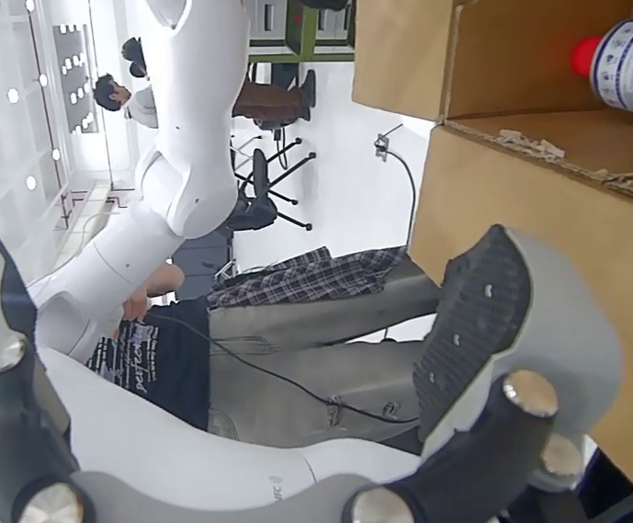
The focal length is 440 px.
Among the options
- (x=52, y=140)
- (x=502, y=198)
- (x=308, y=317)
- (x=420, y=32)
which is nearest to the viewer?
(x=502, y=198)

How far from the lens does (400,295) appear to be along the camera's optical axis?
1.084 m

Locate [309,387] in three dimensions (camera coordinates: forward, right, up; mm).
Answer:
(922, -23, -259)

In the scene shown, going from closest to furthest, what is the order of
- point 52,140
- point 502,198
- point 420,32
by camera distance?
point 502,198 < point 420,32 < point 52,140

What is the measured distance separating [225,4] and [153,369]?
76.9 cm

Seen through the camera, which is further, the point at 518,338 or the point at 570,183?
the point at 570,183

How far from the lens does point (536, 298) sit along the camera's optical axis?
82 millimetres

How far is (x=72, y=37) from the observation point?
218.18 inches

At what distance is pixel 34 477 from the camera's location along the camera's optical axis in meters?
0.061

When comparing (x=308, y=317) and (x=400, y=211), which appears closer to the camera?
(x=308, y=317)

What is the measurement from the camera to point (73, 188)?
5.972m

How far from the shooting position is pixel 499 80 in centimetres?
35.8

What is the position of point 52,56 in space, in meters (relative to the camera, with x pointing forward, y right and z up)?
(5.536, -3.811, 2.941)

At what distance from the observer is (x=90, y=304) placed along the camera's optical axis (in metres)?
0.526

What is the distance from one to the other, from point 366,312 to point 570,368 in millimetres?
985

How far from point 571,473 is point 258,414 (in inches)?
34.25

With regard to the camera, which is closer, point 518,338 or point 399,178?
point 518,338

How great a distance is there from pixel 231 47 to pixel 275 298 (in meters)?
0.738

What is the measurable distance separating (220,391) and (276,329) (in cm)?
17.9

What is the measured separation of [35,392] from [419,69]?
0.372m

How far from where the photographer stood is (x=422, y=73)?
1.199 ft

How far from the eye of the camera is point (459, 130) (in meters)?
0.345

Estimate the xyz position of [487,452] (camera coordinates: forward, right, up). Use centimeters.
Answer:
(7.0, 2.4, -2.8)
